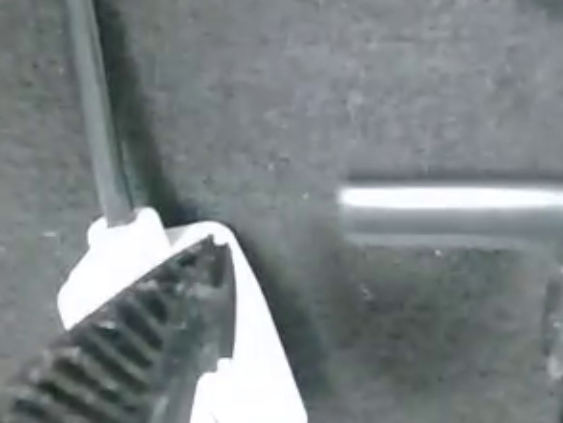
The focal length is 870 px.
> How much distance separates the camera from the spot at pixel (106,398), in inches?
about 3.9 in
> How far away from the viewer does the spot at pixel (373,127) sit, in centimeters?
about 13.5 cm
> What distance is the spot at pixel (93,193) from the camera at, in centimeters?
about 14.9 cm
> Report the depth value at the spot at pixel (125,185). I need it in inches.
about 5.8 in
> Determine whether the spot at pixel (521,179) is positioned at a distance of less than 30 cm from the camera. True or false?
true
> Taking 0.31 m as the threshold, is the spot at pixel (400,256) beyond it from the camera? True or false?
false
